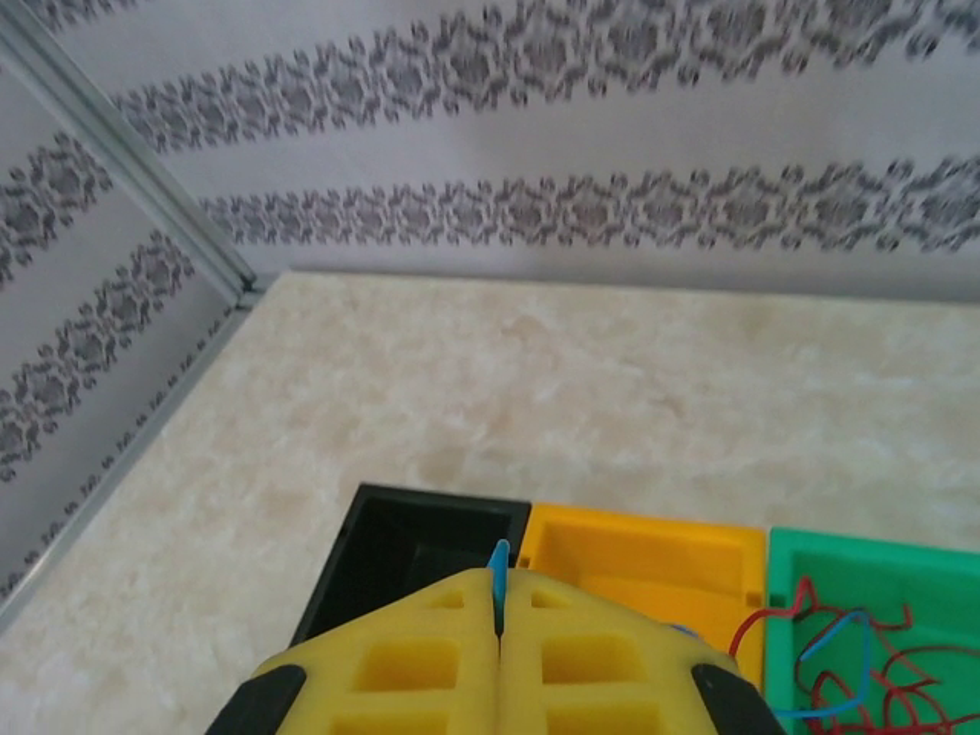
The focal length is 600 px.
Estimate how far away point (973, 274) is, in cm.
39.7
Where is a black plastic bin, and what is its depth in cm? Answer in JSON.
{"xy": [403, 539], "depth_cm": 41.4}
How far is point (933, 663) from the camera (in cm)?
28.9
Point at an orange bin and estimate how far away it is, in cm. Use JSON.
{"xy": [692, 574], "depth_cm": 33.1}
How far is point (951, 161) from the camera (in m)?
0.35
